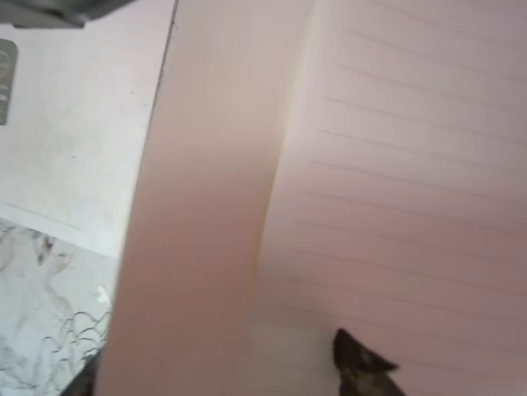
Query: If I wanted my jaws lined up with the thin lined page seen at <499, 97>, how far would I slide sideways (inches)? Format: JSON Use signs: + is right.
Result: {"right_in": 3.1}
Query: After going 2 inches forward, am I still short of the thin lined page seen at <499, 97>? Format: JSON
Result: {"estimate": false}
